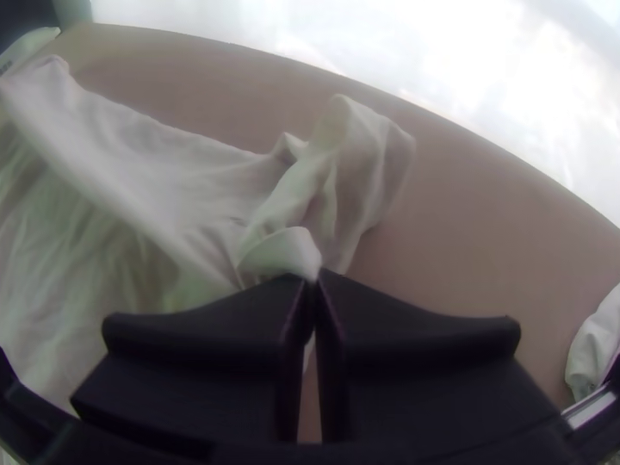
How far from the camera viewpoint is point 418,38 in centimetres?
35.9

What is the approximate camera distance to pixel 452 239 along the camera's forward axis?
0.20 meters

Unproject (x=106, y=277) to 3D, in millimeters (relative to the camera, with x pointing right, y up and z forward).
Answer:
(-139, -35, 167)

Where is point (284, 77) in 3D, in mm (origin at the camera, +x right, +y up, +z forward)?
(-26, 156, 270)

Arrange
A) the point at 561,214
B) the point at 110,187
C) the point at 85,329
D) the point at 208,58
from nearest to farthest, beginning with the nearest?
the point at 85,329 → the point at 110,187 → the point at 561,214 → the point at 208,58

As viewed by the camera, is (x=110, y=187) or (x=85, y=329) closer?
(x=85, y=329)

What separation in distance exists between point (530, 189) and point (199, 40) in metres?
0.42

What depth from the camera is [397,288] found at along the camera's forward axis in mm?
182

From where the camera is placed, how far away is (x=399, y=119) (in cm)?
25.3

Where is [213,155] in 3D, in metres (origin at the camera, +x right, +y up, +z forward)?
(-0.071, 0.055, 0.203)

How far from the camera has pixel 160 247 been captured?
0.559 feet

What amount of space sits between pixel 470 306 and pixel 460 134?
0.17 meters

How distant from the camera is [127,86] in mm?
260

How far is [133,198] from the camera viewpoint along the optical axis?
0.582 ft

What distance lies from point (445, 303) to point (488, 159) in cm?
15.4

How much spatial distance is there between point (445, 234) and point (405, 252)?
38mm

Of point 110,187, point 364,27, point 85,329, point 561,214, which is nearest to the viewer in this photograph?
point 85,329

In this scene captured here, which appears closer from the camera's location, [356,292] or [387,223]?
[356,292]

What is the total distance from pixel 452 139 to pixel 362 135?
0.16 m

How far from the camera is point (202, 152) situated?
0.20 meters

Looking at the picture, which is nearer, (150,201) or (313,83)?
(150,201)

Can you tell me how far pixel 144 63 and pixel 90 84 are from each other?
7.9 centimetres

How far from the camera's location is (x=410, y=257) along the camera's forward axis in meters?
0.19
